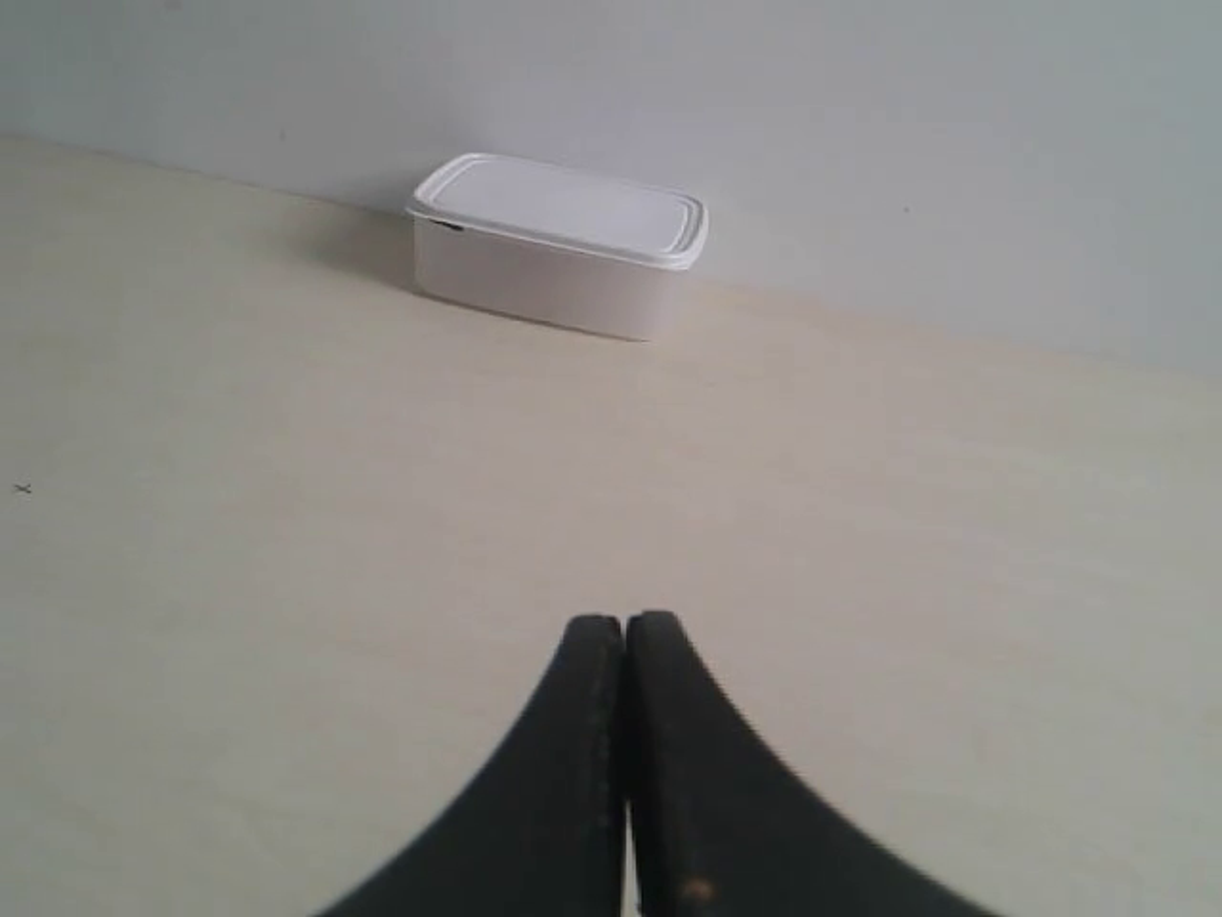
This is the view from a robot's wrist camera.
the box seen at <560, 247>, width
Approx. 174 mm
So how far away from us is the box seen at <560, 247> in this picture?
Approx. 580 mm
